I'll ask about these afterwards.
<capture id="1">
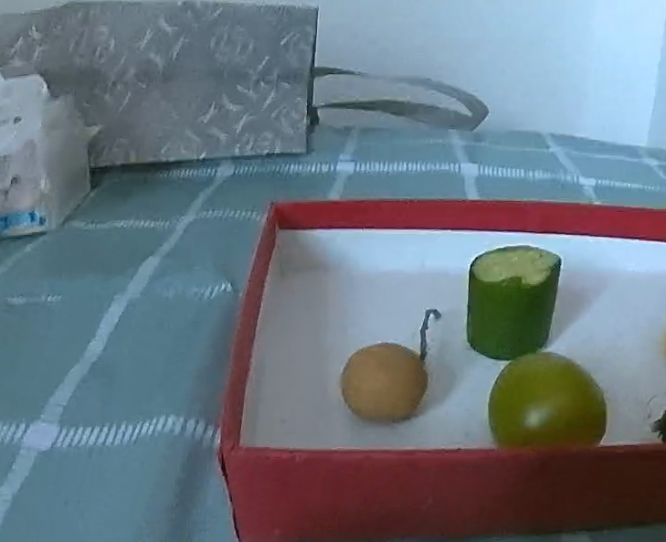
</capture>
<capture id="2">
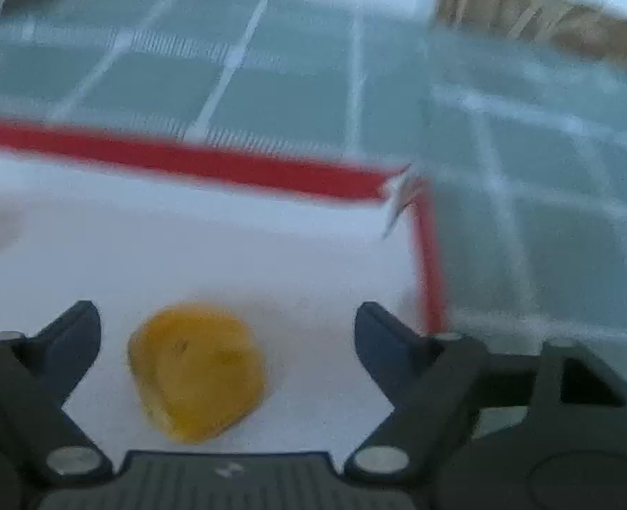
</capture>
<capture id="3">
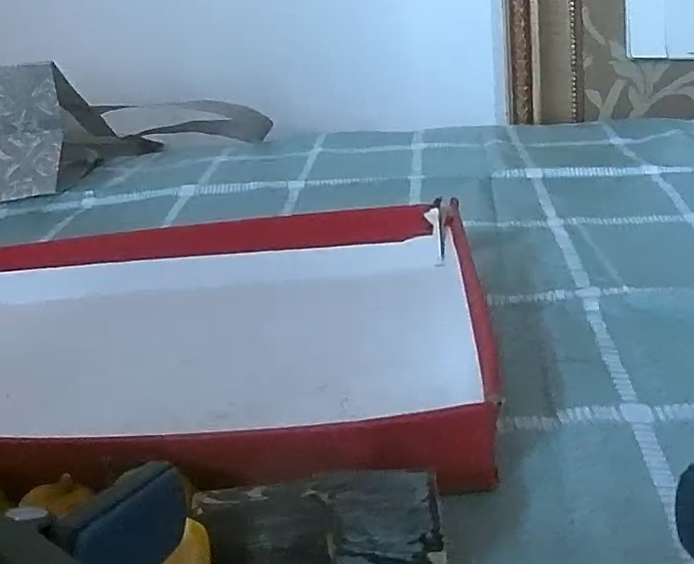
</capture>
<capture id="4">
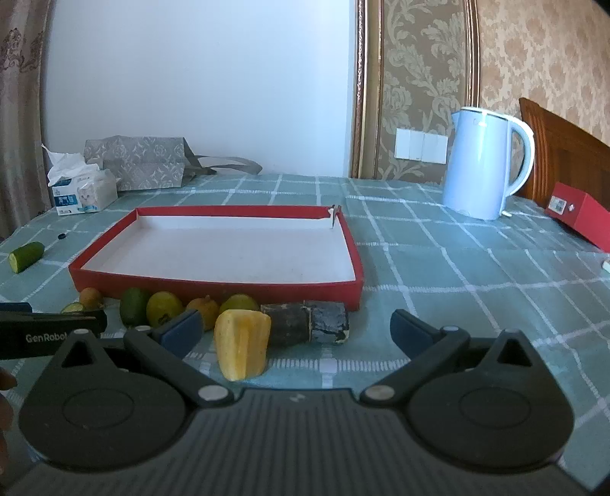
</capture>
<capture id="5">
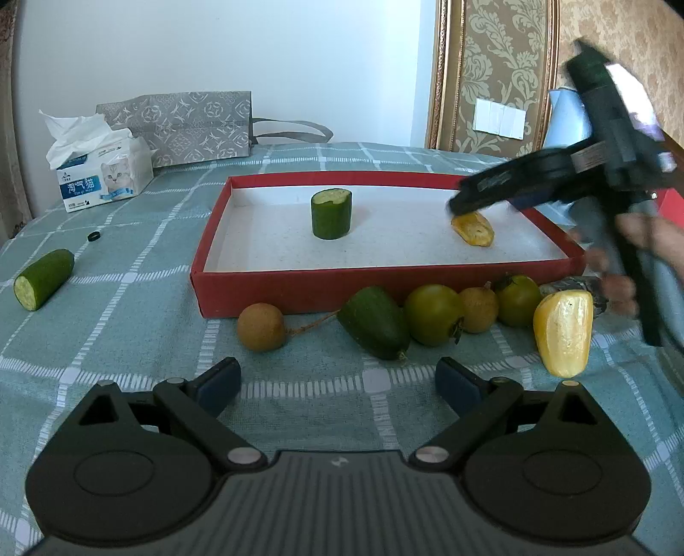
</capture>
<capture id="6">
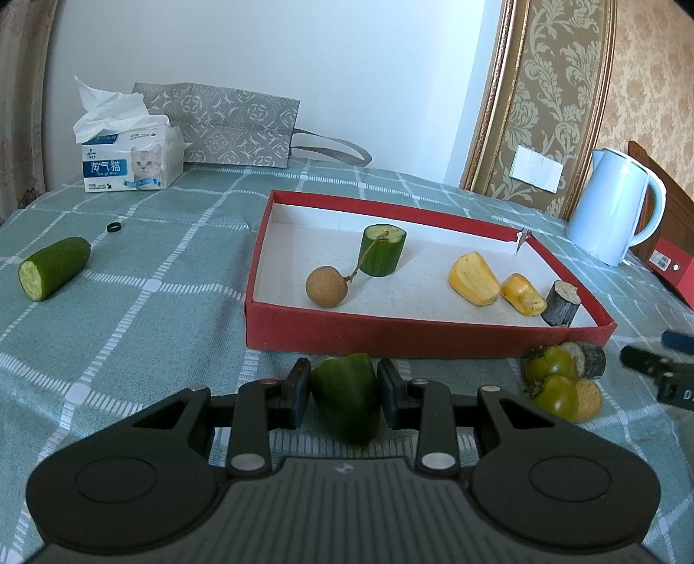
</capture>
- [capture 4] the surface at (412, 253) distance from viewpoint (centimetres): 38
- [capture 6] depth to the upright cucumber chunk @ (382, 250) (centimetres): 25
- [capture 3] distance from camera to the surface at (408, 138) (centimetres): 69
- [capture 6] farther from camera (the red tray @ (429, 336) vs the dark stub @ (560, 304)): dark stub
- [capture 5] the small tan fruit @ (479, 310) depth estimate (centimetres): 18
